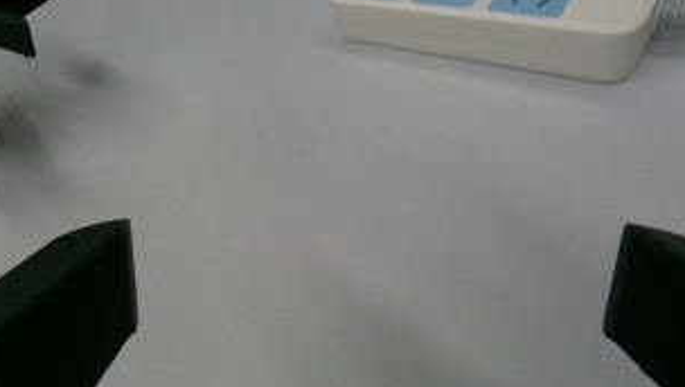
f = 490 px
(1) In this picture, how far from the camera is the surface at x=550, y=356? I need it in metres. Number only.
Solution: 0.167
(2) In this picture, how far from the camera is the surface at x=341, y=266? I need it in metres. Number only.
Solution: 0.211
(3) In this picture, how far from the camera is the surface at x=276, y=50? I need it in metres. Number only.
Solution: 0.322
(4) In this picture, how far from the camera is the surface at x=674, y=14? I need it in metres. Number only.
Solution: 0.222
